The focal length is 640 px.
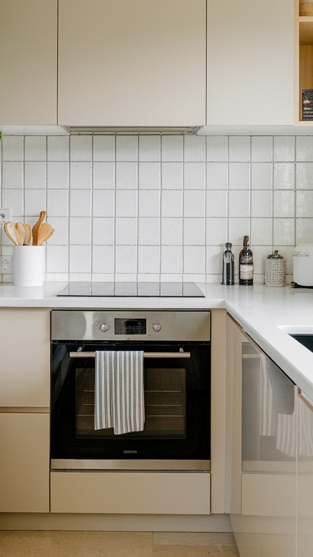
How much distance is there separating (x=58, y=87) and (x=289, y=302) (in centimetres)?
120

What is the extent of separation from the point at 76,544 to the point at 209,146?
5.53ft

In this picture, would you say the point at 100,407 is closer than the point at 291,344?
No

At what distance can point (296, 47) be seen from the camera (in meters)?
2.43

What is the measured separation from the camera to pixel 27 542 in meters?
2.37

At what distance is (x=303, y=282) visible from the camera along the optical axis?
2.74 metres

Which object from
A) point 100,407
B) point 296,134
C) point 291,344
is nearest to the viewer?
point 291,344

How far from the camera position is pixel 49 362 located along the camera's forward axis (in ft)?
7.80

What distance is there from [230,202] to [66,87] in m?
0.90

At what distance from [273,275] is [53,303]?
0.99 m

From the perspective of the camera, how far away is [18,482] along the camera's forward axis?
7.88 ft

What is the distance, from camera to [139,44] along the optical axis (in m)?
2.39

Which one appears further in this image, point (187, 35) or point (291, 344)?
point (187, 35)

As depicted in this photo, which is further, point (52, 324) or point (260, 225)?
point (260, 225)

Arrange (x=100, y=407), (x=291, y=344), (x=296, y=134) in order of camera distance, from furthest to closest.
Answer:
(x=296, y=134) → (x=100, y=407) → (x=291, y=344)

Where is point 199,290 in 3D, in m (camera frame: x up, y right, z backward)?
(-0.05, 0.17, -2.58)

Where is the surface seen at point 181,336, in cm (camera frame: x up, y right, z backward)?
(-21, 9, -238)

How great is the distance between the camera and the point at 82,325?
7.74 ft

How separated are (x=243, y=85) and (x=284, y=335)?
1175 mm

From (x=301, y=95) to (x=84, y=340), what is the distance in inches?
52.0

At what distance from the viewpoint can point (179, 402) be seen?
7.92 ft

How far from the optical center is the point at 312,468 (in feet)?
4.02

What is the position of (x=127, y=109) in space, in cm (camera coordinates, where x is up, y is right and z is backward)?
(66, -11, -243)
